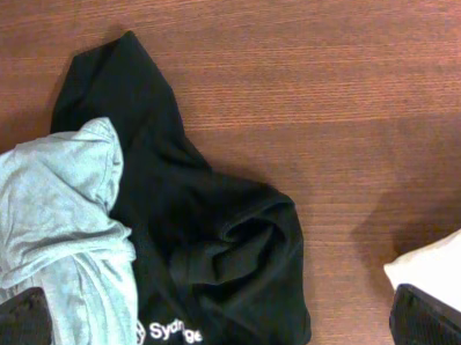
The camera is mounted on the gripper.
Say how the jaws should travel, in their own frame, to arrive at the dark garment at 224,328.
right by 0.1 centimeters; down by 16.3 centimeters; forward by 13.7 centimeters
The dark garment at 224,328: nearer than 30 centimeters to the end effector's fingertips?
yes
